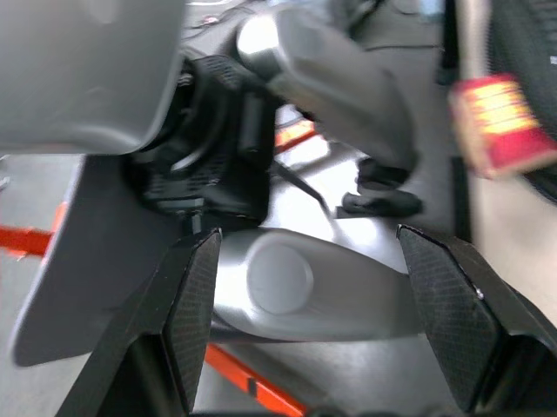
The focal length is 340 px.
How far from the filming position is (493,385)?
0.214 feet

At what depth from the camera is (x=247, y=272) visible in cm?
25.1

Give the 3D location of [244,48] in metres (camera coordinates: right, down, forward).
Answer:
(-0.029, -0.157, 0.334)

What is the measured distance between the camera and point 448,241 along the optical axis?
8.3cm

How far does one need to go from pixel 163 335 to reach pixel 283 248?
0.210 m

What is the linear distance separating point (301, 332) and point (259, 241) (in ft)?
0.271

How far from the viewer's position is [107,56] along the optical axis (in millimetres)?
134

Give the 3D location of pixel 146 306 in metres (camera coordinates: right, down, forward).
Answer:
(-0.025, 0.019, 0.066)

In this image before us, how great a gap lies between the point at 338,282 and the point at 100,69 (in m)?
0.235

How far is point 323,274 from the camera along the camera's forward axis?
0.285 metres

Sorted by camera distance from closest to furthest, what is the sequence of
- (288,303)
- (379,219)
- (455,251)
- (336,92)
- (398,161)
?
1. (455,251)
2. (288,303)
3. (336,92)
4. (398,161)
5. (379,219)

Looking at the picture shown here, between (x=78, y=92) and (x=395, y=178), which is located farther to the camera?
(x=395, y=178)

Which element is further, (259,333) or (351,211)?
(351,211)

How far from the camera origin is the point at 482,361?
0.215 feet

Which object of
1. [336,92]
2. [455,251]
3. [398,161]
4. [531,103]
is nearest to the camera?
[455,251]

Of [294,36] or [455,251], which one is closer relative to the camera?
[455,251]

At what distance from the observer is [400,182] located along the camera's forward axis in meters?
0.627

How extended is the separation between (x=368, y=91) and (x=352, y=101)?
0.101 ft

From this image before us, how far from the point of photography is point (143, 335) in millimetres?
60

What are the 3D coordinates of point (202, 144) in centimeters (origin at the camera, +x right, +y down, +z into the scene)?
(-4.6, -4.0, 21.7)

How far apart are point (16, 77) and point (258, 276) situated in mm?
185

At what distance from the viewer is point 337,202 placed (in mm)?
1084

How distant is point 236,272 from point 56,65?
172 millimetres
